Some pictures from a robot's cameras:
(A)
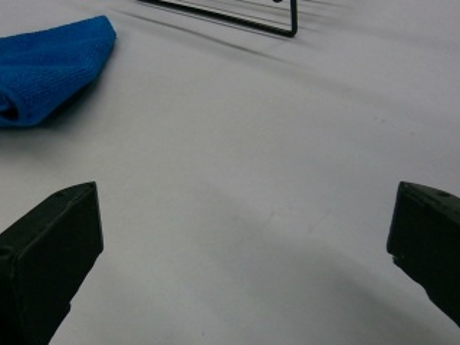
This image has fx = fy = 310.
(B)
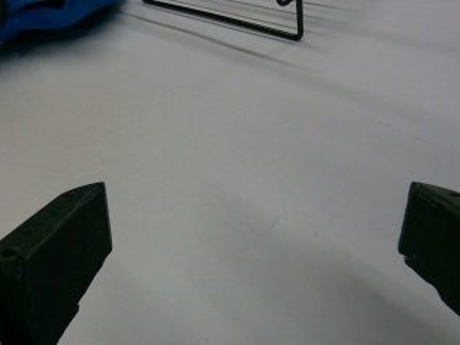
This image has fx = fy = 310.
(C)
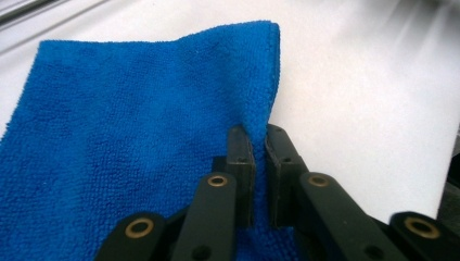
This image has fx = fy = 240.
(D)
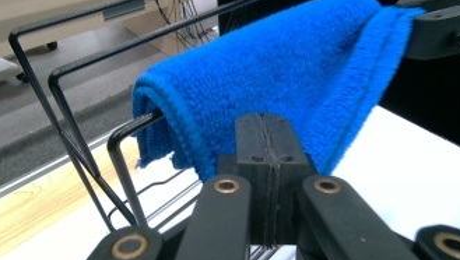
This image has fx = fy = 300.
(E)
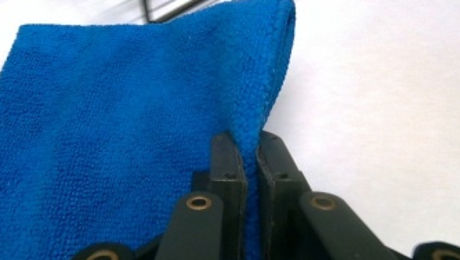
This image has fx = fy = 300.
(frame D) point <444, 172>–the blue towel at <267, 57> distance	43 centimeters
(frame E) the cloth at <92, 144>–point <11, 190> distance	4 centimeters
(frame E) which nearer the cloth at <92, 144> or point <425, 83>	The cloth at <92, 144>
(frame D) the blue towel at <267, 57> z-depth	14 centimeters
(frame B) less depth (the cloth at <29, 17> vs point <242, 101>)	Point <242, 101>
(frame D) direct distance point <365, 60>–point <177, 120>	10 centimeters
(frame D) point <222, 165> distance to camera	9 centimeters
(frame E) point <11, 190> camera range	12 centimeters
